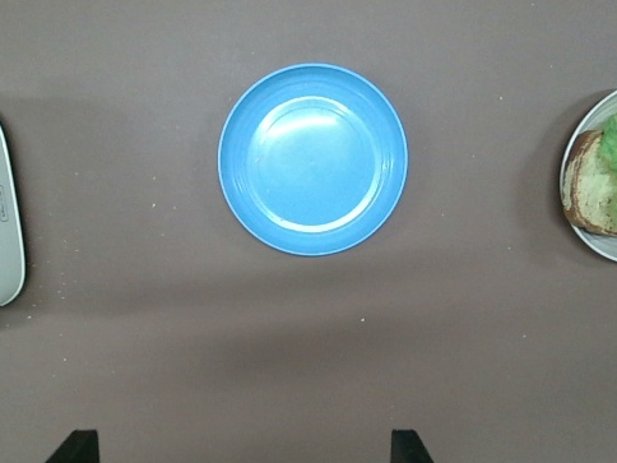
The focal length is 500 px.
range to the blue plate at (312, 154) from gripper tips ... 40.6 centimetres
